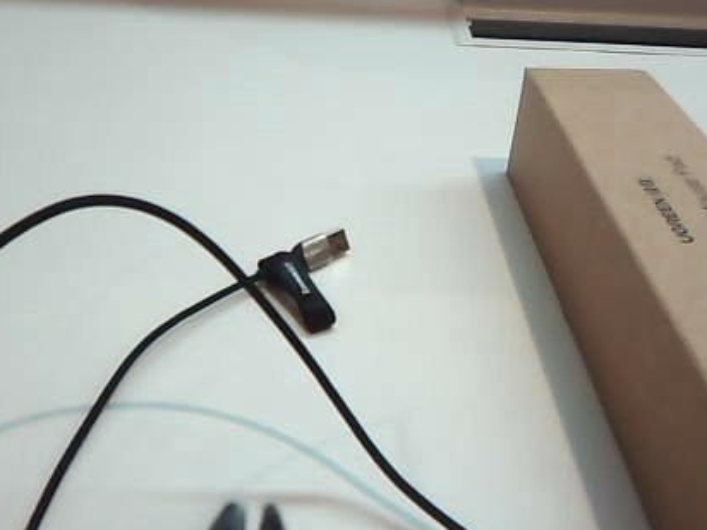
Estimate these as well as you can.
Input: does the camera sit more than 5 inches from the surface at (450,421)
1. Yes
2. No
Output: 1. Yes
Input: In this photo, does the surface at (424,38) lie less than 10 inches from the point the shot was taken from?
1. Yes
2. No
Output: 2. No
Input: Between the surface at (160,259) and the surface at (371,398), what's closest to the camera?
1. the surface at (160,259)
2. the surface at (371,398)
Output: 2. the surface at (371,398)
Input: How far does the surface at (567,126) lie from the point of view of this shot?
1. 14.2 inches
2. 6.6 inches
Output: 1. 14.2 inches
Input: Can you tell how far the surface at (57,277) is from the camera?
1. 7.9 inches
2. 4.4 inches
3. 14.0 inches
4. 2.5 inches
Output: 3. 14.0 inches
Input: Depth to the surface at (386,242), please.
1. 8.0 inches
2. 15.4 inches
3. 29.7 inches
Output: 2. 15.4 inches
